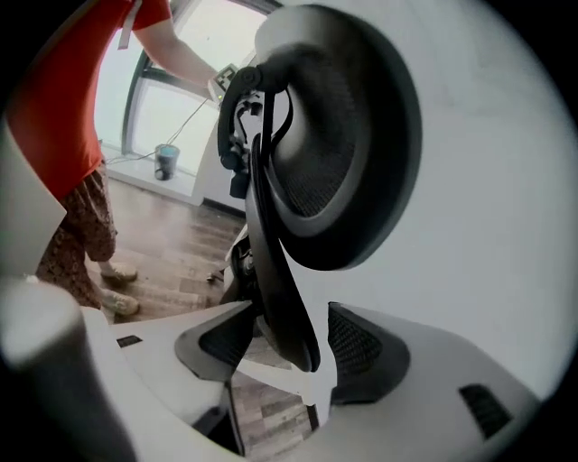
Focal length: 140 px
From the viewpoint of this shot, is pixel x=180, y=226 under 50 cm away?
No
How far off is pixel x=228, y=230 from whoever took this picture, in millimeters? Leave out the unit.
1296
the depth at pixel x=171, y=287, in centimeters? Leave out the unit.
68
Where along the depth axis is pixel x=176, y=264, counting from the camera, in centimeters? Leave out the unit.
79
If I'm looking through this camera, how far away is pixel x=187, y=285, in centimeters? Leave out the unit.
76
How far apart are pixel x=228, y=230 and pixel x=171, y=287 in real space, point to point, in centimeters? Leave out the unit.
73
